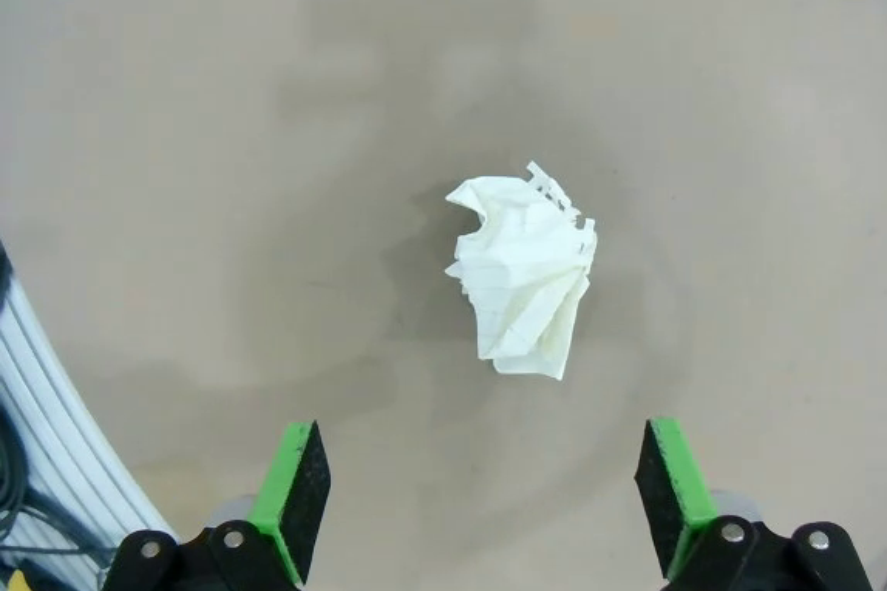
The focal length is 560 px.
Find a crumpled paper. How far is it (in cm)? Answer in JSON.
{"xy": [524, 290], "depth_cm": 17.2}
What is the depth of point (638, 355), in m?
0.226
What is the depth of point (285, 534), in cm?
9.7
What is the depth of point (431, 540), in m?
0.243
